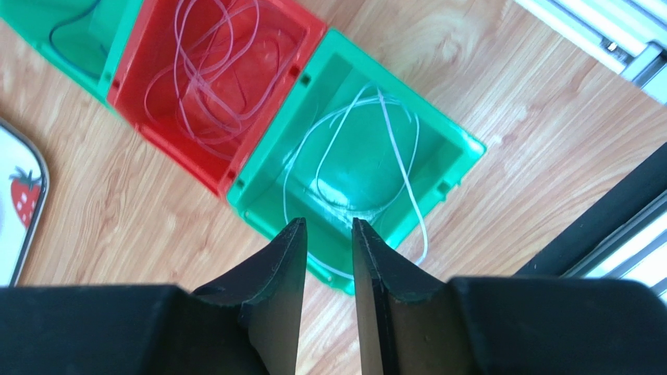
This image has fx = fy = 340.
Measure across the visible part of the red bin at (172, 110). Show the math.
Actual size ≈ 12.1 cm
Edges: (135, 24), (277, 111)
Size in the image = √((277 - 135)² + (111 - 24)²) = 167 px
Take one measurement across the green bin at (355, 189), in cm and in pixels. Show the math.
Actual size ≈ 11.9 cm
Edges: (276, 114), (417, 224)
Size in the image = √((417 - 276)² + (224 - 114)²) = 179 px
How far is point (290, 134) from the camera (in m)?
0.25
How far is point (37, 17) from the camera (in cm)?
28.8
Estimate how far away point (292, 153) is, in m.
0.30
